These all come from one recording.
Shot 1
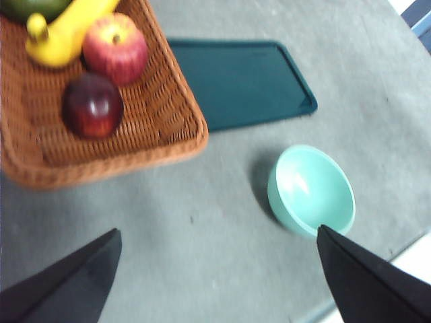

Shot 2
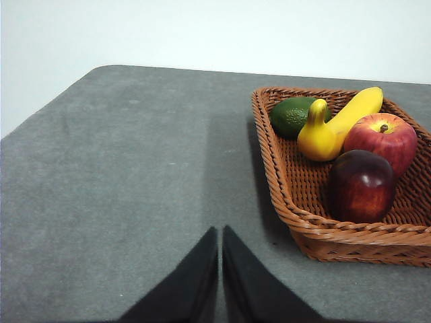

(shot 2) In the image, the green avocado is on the right.
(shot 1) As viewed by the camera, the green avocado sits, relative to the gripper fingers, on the left.
